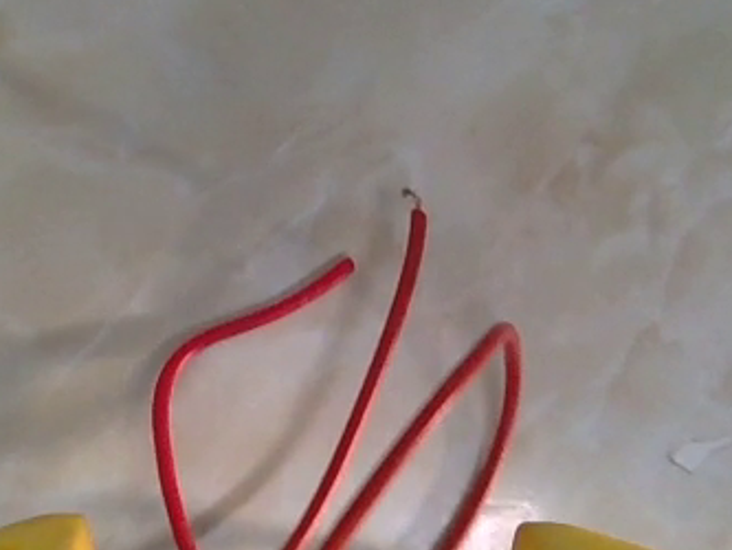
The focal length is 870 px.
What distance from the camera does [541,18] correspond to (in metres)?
0.184

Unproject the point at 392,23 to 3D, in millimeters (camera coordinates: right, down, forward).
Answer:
(5, -50, 173)

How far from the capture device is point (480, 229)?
180mm

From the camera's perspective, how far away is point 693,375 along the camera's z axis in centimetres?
19.8

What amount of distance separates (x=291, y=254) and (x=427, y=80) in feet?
0.148

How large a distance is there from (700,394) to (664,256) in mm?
32

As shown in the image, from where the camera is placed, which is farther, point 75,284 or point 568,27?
point 568,27

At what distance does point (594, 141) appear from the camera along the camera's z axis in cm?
18.8

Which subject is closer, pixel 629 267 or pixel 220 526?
pixel 220 526

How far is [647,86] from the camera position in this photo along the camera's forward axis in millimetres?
192

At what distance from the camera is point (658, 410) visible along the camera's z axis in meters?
0.195

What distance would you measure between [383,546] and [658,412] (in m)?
0.068

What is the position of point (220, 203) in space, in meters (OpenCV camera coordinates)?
(-0.028, -0.014, 0.162)

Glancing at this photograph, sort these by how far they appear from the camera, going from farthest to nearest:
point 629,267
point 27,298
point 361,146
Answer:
point 629,267, point 361,146, point 27,298

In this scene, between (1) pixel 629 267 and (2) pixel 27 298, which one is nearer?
(2) pixel 27 298

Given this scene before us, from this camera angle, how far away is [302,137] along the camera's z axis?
0.167m

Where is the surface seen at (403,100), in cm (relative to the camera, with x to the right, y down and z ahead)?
(0.7, -3.5, 17.4)

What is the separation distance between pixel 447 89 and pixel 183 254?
0.063 meters

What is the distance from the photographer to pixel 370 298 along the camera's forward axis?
17.2 centimetres

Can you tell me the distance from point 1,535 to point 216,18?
0.352ft

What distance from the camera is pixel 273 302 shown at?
6.52 inches

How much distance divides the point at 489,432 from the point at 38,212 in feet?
0.325

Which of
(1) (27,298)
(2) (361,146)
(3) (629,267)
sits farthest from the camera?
(3) (629,267)
